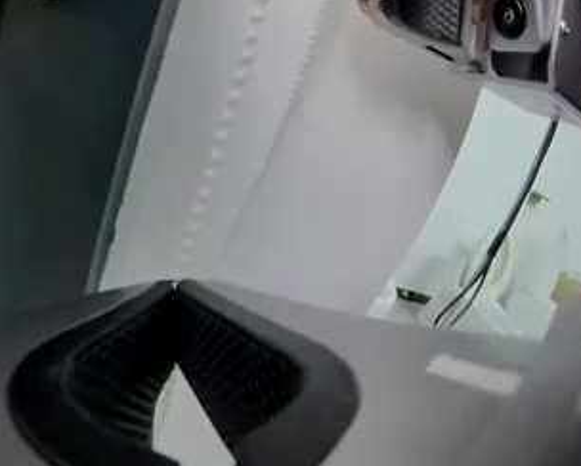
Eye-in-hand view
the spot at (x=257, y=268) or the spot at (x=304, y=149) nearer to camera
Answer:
spot at (x=304, y=149)
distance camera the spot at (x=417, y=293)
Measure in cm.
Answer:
230.1
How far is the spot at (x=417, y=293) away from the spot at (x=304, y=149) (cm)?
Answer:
235.3
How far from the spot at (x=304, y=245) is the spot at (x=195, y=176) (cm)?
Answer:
10.0
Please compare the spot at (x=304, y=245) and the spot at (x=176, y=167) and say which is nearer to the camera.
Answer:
spot at (x=176, y=167)
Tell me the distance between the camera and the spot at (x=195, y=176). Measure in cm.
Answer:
20.2
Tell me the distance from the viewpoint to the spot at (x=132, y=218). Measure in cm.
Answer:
21.2
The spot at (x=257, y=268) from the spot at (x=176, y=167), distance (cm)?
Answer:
10.5
